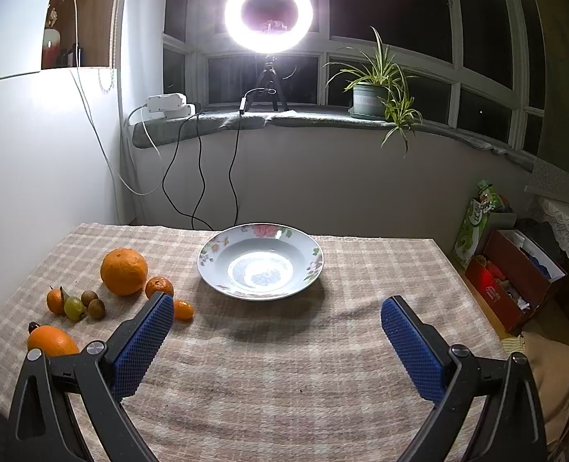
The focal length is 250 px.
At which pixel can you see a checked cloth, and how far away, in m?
[274,395], 0.213 m

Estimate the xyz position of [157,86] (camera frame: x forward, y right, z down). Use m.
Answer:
(0.754, -0.484, -0.554)

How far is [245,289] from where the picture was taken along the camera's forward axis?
34.2 cm

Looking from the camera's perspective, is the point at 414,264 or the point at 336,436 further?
the point at 414,264

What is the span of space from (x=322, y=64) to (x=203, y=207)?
969 mm

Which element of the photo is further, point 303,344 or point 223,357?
point 303,344

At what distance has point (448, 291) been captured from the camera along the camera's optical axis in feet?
1.09

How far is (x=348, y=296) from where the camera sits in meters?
0.34

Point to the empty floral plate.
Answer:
(209, 259)

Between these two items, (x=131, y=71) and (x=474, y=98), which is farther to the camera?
(x=474, y=98)

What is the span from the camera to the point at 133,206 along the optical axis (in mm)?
748

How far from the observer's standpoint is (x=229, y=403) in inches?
7.90

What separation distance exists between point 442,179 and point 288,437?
760 mm

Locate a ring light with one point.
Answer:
(269, 15)

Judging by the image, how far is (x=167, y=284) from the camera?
12.52 inches

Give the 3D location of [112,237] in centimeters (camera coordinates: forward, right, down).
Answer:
(44.1, -36.1, 1.5)

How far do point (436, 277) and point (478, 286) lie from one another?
0.46m

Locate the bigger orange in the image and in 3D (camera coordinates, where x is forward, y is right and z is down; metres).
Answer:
(124, 272), at (0.295, -0.222, 0.059)

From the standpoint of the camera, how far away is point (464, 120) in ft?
3.79

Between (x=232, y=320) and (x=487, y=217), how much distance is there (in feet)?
2.54

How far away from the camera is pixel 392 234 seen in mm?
761
